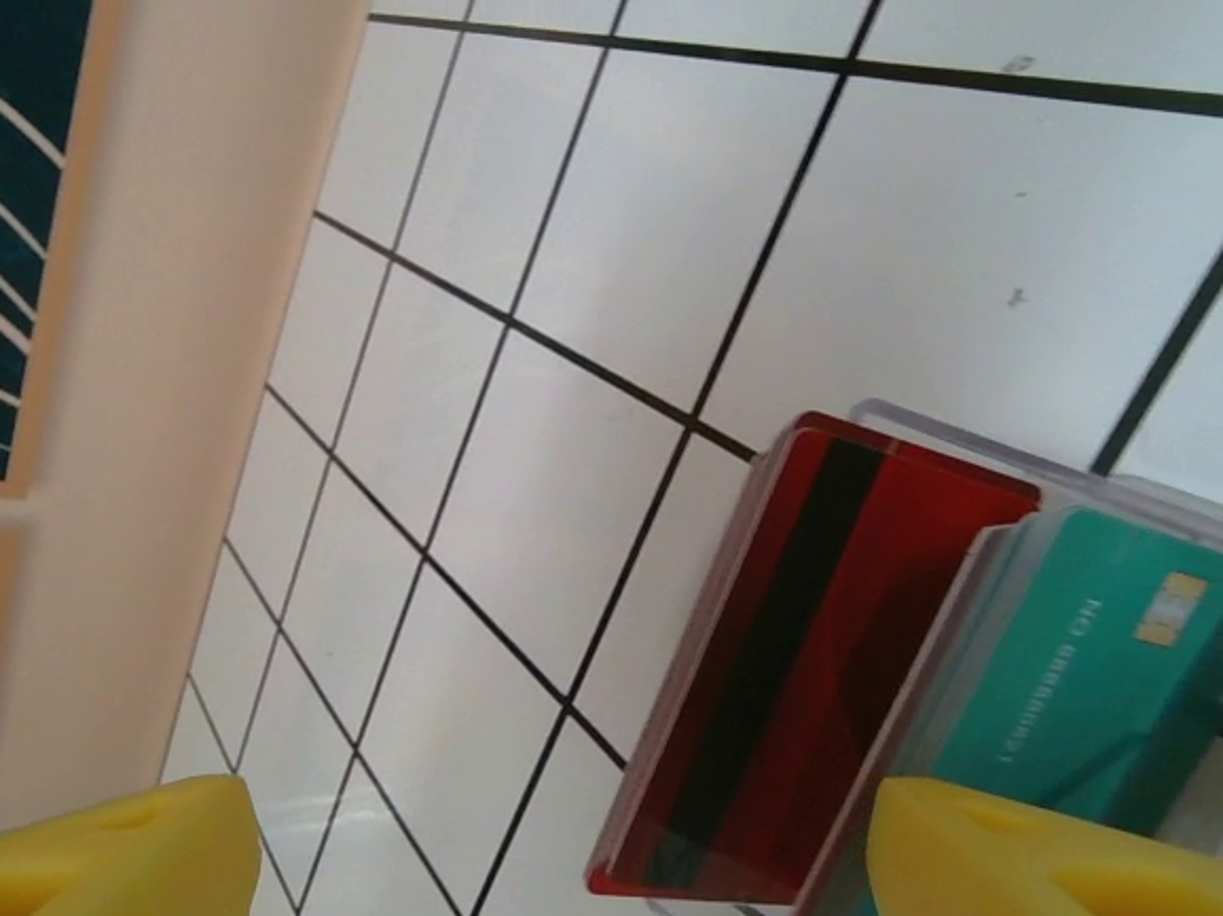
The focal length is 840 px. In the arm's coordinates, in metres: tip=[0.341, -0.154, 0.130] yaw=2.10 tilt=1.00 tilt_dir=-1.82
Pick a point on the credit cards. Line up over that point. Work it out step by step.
Credit cards: at (811, 656)
Spot straight below the gripper: (883, 762)
Offset right in the picture ~ -0.004 m
Offset up in the picture ~ 0.017 m
Picture right, in the arm's axes = (cos(yaw), sin(yaw)) = (cos(2.10), sin(2.10)) = (-0.505, 0.863)
Picture up, in the arm's axes = (-sin(yaw), cos(yaw)) = (-0.863, -0.505)
Move = offset right * picture right + offset up * picture up = -0.004 * (-0.505, 0.863) + 0.017 * (-0.863, -0.505) = (-0.013, -0.012) m
Goal = tip + move = (0.341, -0.154) + (-0.013, -0.012) = (0.328, -0.166) m
Distance to move = sqrt((-0.013)**2 + (-0.012)**2) = 0.018 m
Lined up before the move (within 0.02 m)? 0.018 < 0.02, so yes
